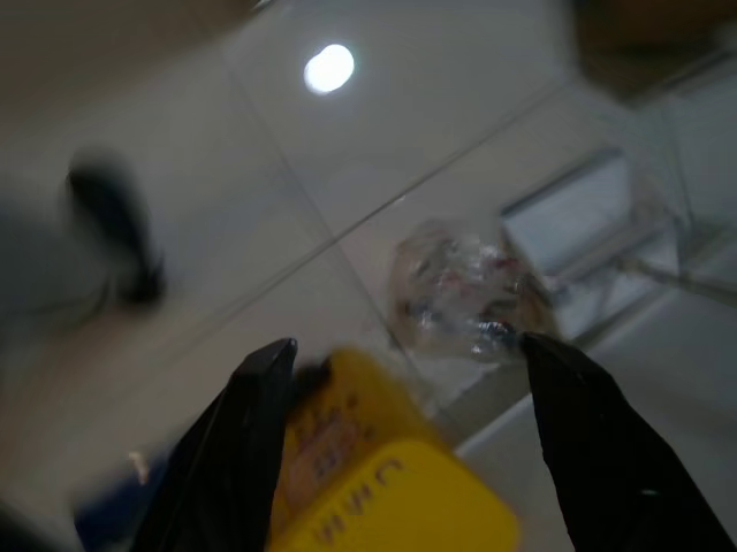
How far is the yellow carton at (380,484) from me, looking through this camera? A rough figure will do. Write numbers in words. eighteen inches
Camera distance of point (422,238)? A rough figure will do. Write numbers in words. twenty-eight inches
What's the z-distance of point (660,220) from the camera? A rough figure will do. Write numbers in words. thirty-three inches
